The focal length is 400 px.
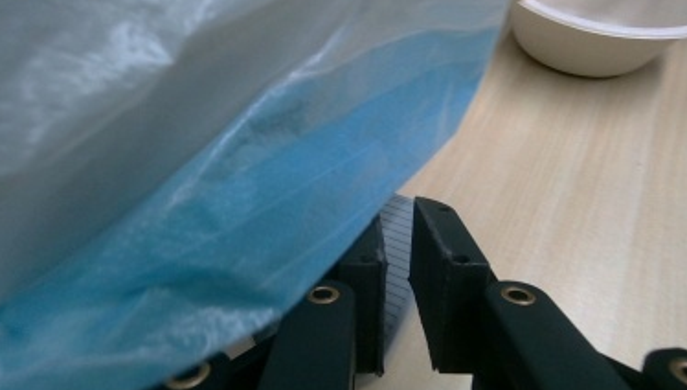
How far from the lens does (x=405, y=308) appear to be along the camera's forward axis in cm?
14.9

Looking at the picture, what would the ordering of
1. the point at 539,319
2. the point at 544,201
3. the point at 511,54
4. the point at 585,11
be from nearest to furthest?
the point at 539,319 → the point at 544,201 → the point at 511,54 → the point at 585,11

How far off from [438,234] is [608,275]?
0.117 m

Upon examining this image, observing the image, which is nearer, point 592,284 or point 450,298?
point 450,298

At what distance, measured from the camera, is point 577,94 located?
231 millimetres

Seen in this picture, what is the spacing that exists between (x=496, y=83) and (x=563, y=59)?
39 millimetres

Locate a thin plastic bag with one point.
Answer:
[247, 168]

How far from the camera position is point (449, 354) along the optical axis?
0.075 m

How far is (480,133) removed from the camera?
0.213m

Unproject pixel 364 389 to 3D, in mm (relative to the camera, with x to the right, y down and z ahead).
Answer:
(7, 66, 134)

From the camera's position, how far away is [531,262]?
0.161 m

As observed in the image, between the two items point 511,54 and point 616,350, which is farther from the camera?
point 511,54

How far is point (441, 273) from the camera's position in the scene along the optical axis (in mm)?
74

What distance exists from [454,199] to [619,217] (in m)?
0.074

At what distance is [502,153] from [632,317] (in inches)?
3.68

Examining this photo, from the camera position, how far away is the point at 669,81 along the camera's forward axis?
23.5 cm

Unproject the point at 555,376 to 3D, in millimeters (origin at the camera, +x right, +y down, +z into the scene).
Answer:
(26, 22, 47)

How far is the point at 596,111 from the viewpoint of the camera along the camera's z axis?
0.221 meters
